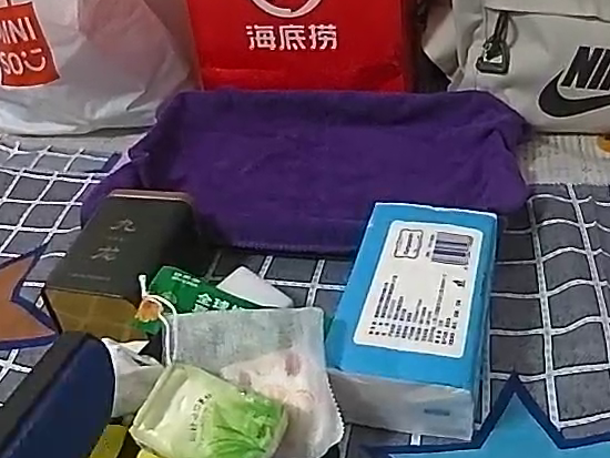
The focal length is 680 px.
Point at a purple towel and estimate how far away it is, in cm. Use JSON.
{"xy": [288, 172], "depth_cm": 63.6}
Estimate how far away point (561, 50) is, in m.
0.650
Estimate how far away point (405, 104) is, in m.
0.687
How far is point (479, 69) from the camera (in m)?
0.684
